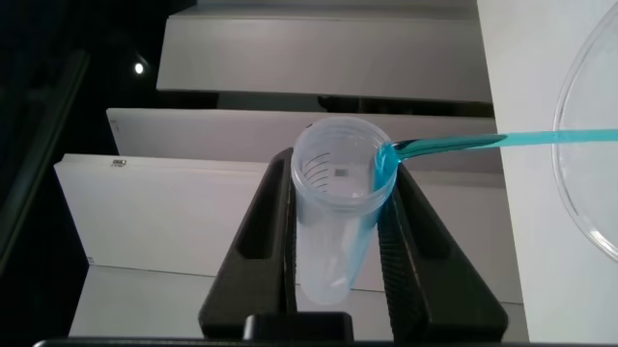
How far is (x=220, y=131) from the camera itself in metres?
1.157

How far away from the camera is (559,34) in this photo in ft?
0.860

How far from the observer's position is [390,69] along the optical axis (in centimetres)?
150.2

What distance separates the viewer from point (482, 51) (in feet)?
4.847

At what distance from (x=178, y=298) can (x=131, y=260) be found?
0.748ft

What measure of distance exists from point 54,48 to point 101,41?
17.19 inches

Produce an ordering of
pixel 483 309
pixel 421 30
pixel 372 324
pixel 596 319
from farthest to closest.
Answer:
pixel 421 30
pixel 372 324
pixel 596 319
pixel 483 309

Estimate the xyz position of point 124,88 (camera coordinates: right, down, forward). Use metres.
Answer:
(-1.841, -0.864, 3.178)

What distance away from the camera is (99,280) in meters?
1.152

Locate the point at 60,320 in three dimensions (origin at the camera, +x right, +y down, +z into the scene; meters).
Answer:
(-2.136, 1.302, 2.713)

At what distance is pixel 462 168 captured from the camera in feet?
3.524

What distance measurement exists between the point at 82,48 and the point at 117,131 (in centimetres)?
229.8

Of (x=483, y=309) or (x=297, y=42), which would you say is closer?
(x=483, y=309)

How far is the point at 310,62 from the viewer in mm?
1535

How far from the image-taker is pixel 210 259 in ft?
3.562

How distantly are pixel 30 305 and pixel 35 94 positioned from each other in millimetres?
1705

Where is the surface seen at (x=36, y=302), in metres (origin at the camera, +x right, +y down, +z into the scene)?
(-2.196, 1.068, 2.540)

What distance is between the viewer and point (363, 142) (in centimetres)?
10.7

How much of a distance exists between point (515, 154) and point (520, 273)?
0.380ft

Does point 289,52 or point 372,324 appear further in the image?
point 289,52

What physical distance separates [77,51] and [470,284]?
357.4cm

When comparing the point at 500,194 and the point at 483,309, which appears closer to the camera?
the point at 483,309

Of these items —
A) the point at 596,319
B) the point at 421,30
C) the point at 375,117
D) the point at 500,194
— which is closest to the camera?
the point at 596,319
